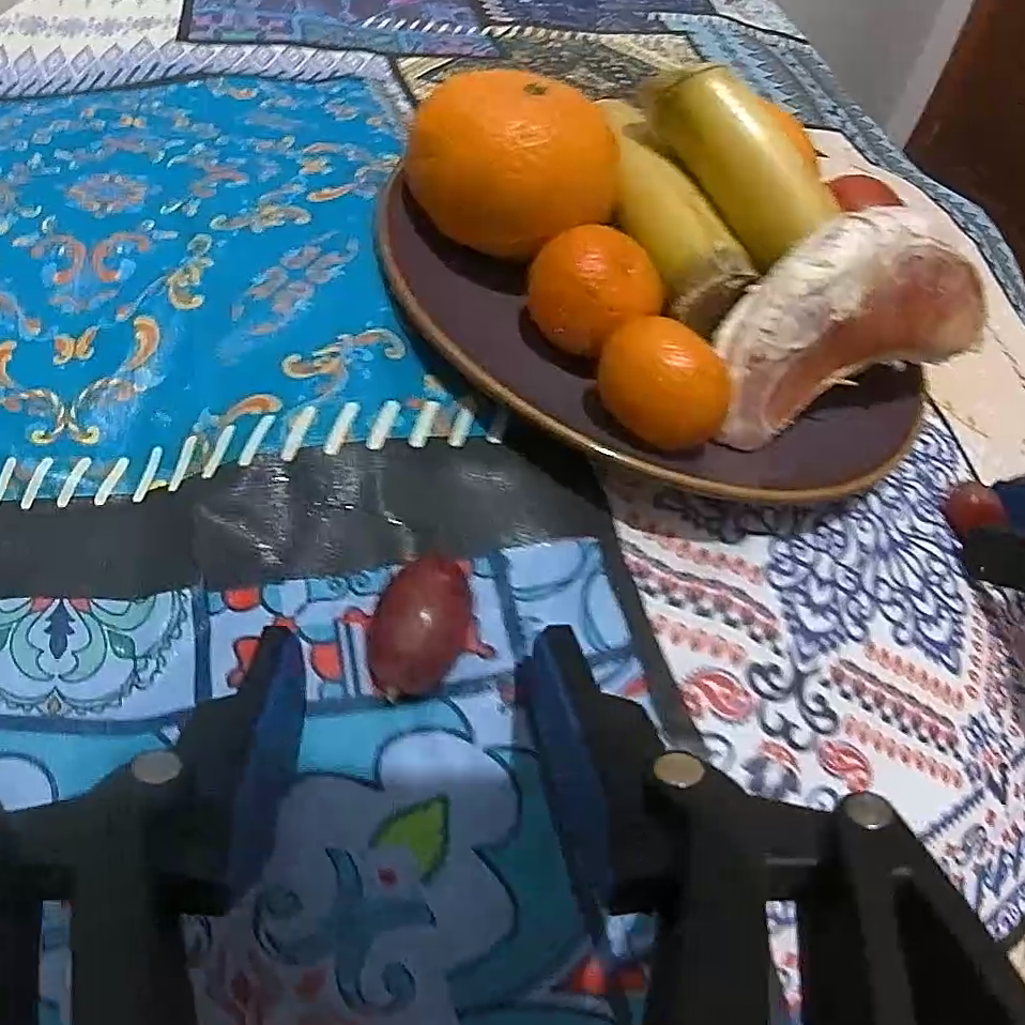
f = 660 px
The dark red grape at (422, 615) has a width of 2 centimeters.
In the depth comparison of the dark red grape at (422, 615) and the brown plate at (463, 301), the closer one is the dark red grape.
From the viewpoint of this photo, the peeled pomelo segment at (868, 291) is 14 centimeters away.
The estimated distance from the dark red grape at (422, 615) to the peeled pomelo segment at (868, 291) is 14 centimeters.
